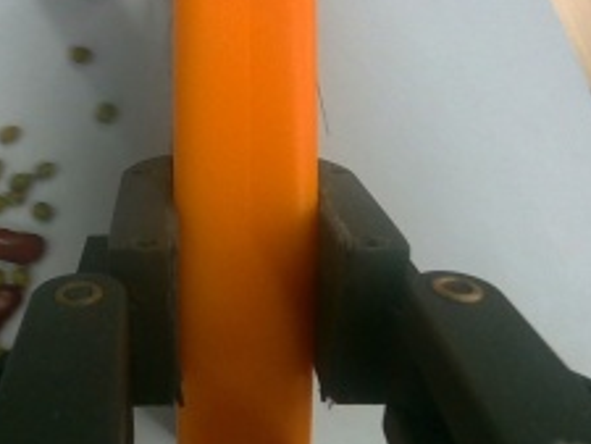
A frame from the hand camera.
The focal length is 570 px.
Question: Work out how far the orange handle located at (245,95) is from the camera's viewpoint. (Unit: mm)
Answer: Roughly 70mm.

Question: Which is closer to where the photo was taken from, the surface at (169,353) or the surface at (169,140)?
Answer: the surface at (169,353)

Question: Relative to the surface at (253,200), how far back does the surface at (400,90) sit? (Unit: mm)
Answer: About 123mm further away.

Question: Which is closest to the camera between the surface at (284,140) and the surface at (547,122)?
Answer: Closer: the surface at (284,140)

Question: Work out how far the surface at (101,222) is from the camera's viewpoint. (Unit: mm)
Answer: Depth: 139mm.

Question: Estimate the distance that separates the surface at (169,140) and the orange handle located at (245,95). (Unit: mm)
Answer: About 84mm, straight-line.

